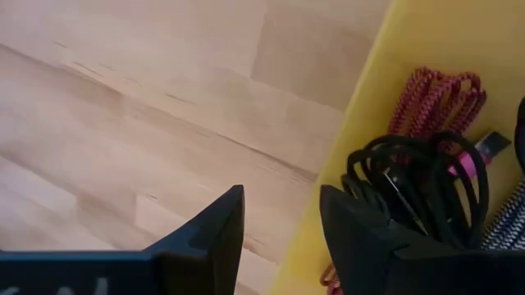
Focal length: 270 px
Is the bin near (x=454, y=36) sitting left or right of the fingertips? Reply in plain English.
Easy: right.
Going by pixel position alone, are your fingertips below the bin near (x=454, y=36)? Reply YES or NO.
YES.
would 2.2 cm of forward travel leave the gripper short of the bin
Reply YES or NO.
YES
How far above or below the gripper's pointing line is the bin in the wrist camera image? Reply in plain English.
Moving 6.2 cm up aligns it.
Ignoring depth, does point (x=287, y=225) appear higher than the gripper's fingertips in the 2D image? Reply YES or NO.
NO.
